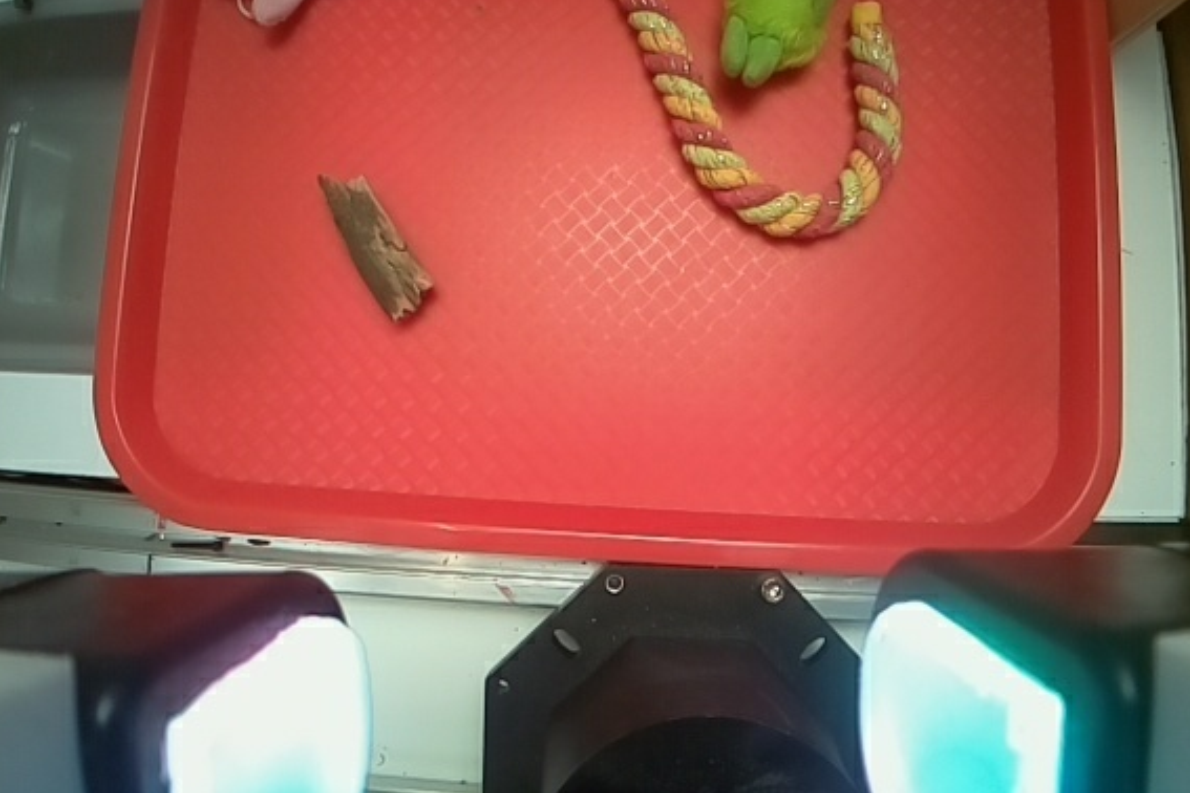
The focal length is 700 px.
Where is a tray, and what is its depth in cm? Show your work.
Position in the image: (580, 464)
Opposite edges: (114, 215), (1115, 215)
Apparent size = 1115 − 114 = 1001 px
Physical size ≈ 41.5 cm
Depth = focal length × physical size / apparent size = 700 × 41.5 / 1001 = 29.0 cm
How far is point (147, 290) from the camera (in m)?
0.286
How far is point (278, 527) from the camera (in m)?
0.274
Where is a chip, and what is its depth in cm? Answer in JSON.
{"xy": [372, 246], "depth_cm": 27.1}
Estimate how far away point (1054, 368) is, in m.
0.276
